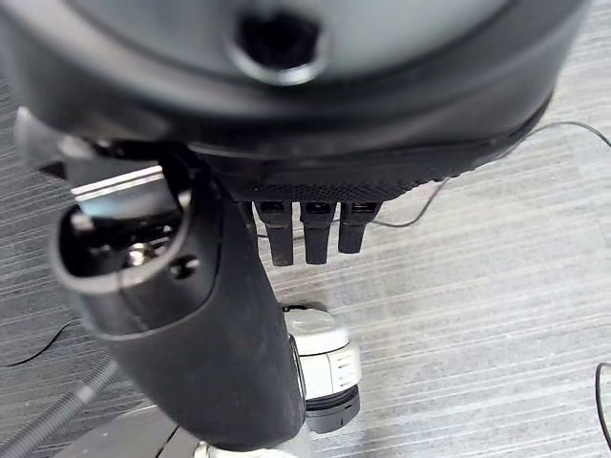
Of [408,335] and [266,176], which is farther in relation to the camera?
[408,335]

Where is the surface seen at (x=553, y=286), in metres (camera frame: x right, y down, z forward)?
(0.464, 0.087, 0.534)

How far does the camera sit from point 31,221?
702 mm

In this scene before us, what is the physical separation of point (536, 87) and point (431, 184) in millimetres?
579

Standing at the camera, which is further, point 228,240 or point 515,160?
point 515,160

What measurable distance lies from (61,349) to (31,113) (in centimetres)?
81.3

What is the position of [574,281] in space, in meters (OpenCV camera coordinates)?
(0.500, 0.076, 0.529)

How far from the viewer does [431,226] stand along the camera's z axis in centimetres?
58.1

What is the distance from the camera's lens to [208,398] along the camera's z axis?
70mm

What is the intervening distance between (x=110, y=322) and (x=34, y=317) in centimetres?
86.3

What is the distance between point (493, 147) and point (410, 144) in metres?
0.02

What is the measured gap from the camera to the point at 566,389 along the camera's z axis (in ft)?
1.70

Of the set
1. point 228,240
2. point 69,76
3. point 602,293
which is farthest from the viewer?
point 602,293

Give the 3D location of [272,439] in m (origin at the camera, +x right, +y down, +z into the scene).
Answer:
(-0.014, 0.090, 0.130)

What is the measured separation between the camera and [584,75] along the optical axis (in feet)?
1.84

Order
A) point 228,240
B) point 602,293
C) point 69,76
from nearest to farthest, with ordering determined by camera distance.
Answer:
point 69,76
point 228,240
point 602,293

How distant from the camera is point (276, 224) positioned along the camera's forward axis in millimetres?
136

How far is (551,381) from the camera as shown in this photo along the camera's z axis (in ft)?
1.72

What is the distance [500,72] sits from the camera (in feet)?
0.17

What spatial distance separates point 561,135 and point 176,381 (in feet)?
2.50

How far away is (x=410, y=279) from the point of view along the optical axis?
581 mm

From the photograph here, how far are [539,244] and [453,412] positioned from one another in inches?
14.12

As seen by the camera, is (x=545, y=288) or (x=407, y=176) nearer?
(x=407, y=176)
